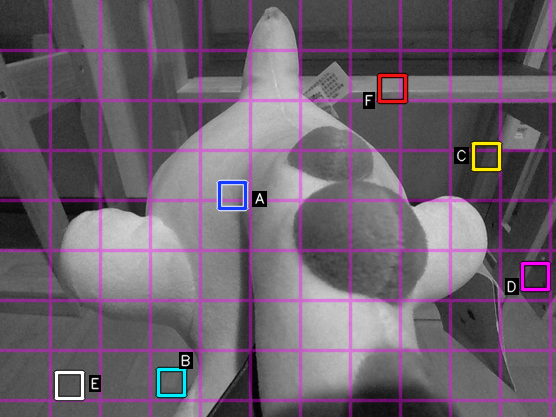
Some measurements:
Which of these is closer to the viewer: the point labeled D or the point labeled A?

The point labeled A

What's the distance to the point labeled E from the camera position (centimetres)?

65.4 cm

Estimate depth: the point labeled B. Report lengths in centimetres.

65.7 cm

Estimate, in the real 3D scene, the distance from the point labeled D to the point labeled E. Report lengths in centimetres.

100.0 cm

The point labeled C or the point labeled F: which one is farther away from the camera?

The point labeled C

